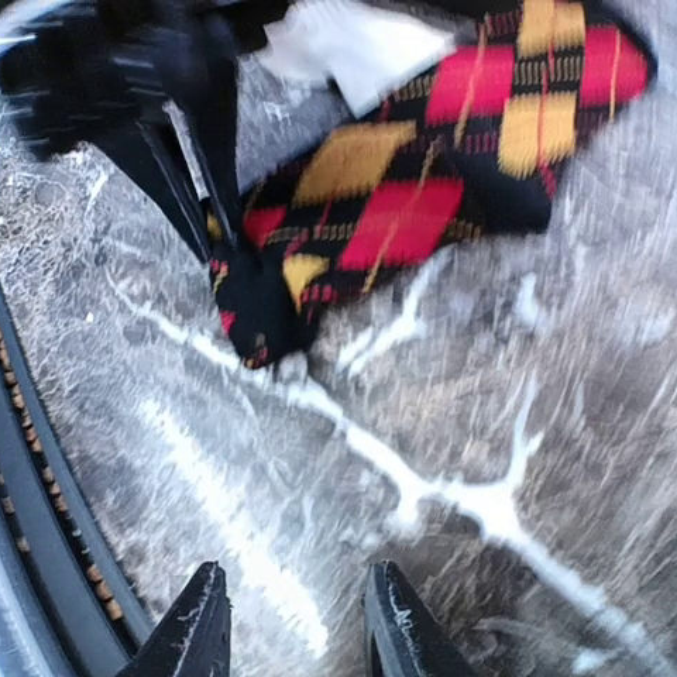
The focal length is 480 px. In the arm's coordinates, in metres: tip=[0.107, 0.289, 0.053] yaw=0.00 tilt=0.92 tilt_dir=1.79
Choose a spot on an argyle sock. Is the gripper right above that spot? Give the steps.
Argyle sock: pixel (460, 155)
Where the gripper would land: (343, 574)
Error right in the image ≈ 0.056 m
Error up in the image ≈ 0.145 m
Image right, in the arm's axes = (cos(yaw), sin(yaw)) = (cos(0.00), sin(0.00)) = (1.000, 0.000)
Image up, in the arm's axes = (-sin(yaw), cos(yaw)) = (0.000, 1.000)
Move = error right × image right + error up × image up = 0.056 × (1.000, 0.000) + 0.145 × (0.000, 1.000) = (0.056, 0.145) m
New position = tip + move = (0.107, 0.289) + (0.056, 0.145) = (0.163, 0.434) m
Distance to move = √(0.056² + 0.145²) = 0.155 m
Lined up (within 0.02 m)? 0.155 ≥ 0.02, so no
